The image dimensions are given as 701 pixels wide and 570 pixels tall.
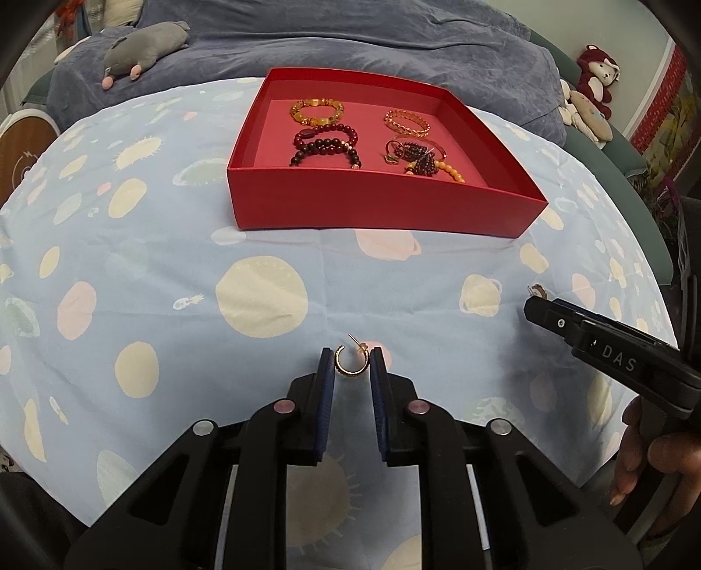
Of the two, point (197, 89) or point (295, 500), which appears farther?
point (197, 89)

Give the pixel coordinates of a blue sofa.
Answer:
(350, 40)

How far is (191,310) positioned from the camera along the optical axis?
0.442 feet

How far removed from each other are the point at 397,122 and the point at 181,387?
34.2cm

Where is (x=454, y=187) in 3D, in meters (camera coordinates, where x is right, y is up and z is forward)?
(0.067, 0.062, 0.157)

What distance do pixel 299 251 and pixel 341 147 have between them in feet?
0.399

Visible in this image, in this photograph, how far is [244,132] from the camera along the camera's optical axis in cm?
15.5

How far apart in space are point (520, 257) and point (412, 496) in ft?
0.663

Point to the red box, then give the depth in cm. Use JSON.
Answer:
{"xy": [381, 206], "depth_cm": 16.7}

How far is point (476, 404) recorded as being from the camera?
0.134 metres

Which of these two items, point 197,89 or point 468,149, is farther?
point 197,89

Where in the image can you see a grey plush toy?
(145, 48)

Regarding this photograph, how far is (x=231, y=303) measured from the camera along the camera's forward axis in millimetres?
141

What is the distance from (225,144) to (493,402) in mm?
304

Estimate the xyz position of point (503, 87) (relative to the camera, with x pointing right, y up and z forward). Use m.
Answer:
(0.641, 0.830, 0.768)

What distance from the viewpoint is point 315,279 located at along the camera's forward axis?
15.8 centimetres

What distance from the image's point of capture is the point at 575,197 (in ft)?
1.036

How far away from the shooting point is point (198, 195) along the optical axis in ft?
0.581

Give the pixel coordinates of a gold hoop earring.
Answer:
(350,362)

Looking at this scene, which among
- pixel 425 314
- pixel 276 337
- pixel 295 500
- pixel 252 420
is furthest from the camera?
pixel 425 314

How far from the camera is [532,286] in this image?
18.9 centimetres

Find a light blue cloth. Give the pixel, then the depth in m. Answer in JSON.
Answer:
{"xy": [175, 263], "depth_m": 0.146}
